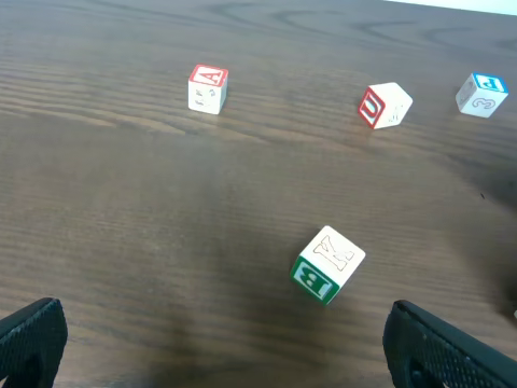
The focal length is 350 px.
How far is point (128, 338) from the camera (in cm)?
19.8
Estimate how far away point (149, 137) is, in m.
0.301
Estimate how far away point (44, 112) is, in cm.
31.0
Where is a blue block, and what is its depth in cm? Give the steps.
Position in the image: (481, 94)
Edge pixels: (464, 82), (497, 107)
Size in pixels = √((497 - 464)² + (107 - 82)²) = 41 px
Actual size ≈ 3.9 cm
Depth = focal length · actual size / size in pixels = 350 · 3.9 / 41 = 33.3 cm
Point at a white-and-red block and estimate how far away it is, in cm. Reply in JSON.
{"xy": [383, 106], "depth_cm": 31.1}
